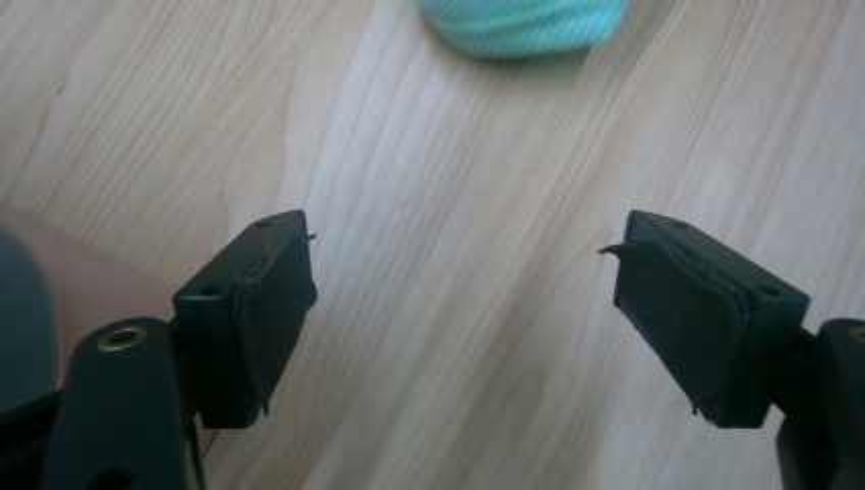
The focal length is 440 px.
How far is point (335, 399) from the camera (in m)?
0.145
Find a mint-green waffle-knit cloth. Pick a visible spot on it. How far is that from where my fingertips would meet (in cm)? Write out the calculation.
Where the fingertips would meet: pixel (472, 253), depth ≈ 11.2 cm
Mint-green waffle-knit cloth: pixel (494, 29), depth ≈ 15.0 cm
Ahead = object depth - fingertip depth = 15.0 - 11.2 = 3.8 cm
Right of the fingertips ≈ 1.1 cm
Down from the fingertips ≈ -7.5 cm
Straight-line distance = sqrt(ahead^2 + right^2 + down^2) = sqrt(3.8^2 + 1.1^2 + (-7.5)^2) = 8.5 cm
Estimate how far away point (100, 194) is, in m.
0.176
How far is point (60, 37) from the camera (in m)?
0.200
